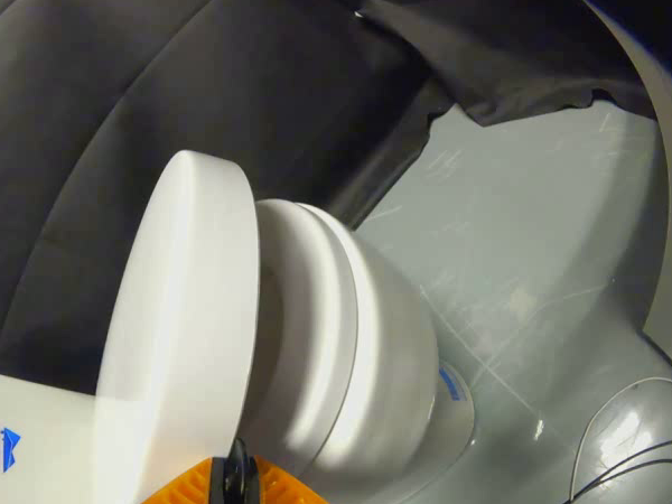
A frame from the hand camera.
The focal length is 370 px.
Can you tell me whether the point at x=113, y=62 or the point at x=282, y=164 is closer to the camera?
the point at x=113, y=62
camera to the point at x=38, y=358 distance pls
61.3 cm
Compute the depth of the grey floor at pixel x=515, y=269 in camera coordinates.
55.5 cm
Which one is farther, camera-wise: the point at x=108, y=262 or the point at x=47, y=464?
the point at x=108, y=262
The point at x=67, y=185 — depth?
53.5 cm
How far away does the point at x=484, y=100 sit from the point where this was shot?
79.6 cm
